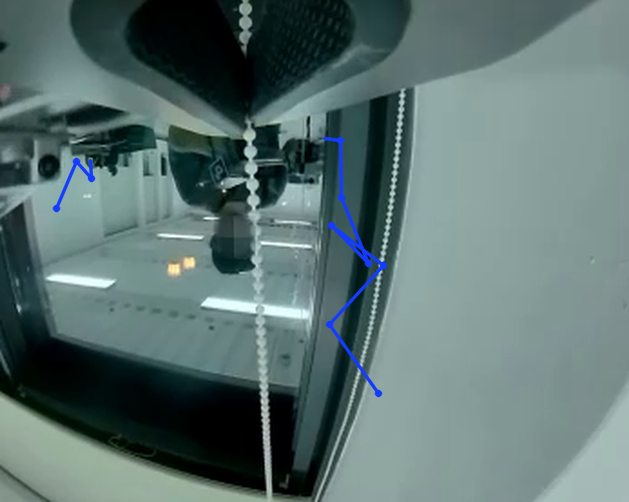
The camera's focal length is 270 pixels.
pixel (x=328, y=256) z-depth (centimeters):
32.4
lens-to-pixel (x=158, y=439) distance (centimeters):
44.4
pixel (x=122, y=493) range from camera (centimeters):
41.0
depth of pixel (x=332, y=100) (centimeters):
8.4
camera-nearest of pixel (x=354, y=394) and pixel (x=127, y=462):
pixel (x=354, y=394)
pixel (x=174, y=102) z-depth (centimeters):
7.1
